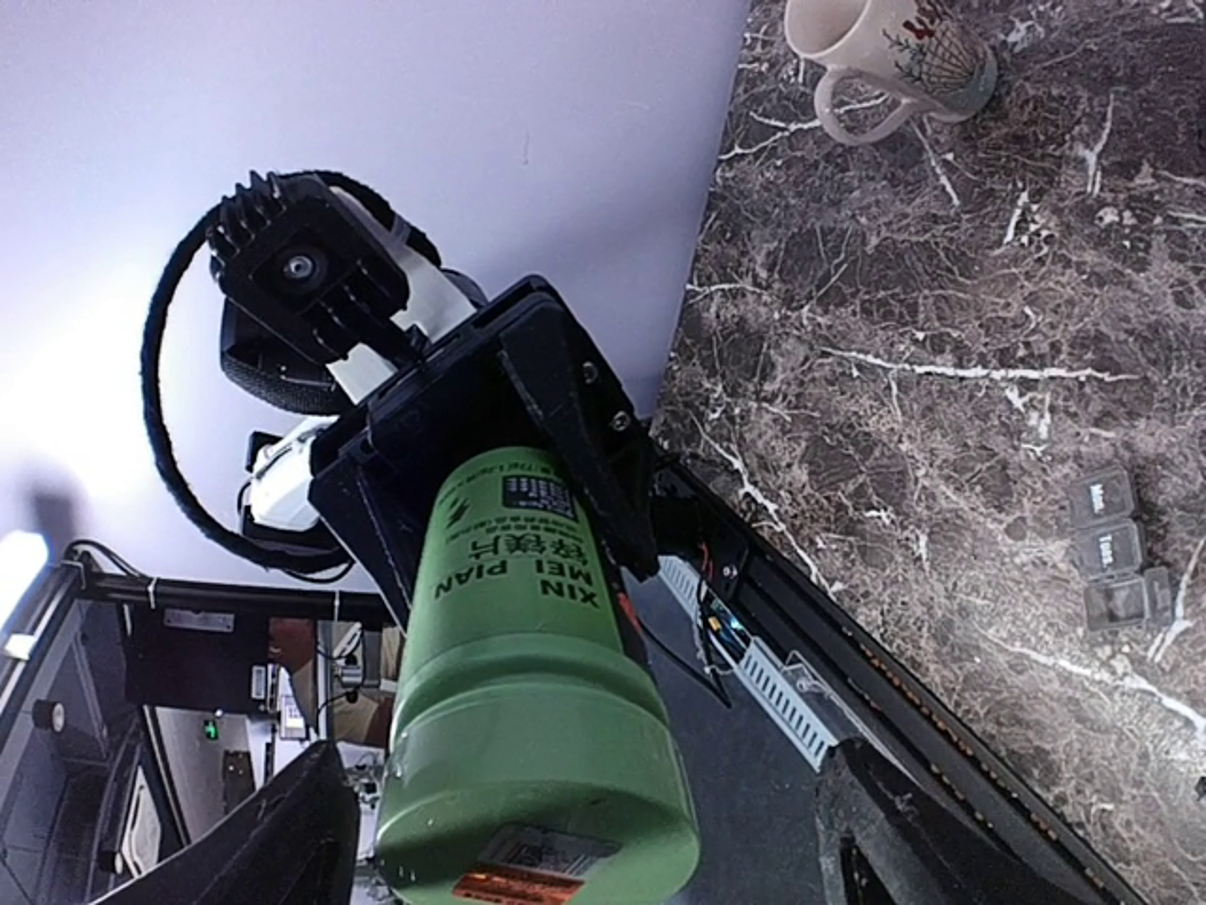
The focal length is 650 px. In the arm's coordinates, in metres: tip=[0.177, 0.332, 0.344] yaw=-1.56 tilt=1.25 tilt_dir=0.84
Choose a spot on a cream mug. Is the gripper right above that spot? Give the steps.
Cream mug: pixel (886, 48)
Where the gripper would land: (587, 781)
Gap right in the picture ≈ -0.052 m (measured parallel to the ground, though from here the point appears right of the landing spot)
Gap up in the picture ≈ 0.347 m
Picture right, in the arm's axes = (cos(yaw), sin(yaw)) = (cos(-1.56), sin(-1.56)) = (0.011, -1.000)
Picture up, in the arm's axes = (-sin(yaw), cos(yaw)) = (1.000, 0.011)
Move = gap right * picture right + gap up * picture up = -0.052 * (0.011, -1.000) + 0.347 * (1.000, 0.011) = (0.346, 0.056) m
Goal = tip + move = (0.177, 0.332) + (0.346, 0.056) = (0.523, 0.388) m
Length of the move = sqrt(0.346^2 + 0.056^2) = 0.351 m
Lined up (within 0.02 m)? 0.351 >= 0.02, so no
